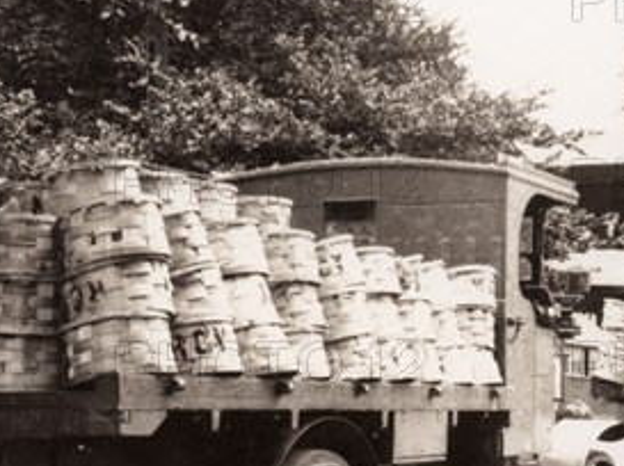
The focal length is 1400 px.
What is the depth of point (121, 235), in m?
4.969
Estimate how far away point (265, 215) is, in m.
5.949
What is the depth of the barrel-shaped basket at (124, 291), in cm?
489.8
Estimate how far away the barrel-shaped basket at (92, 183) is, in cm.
506.2
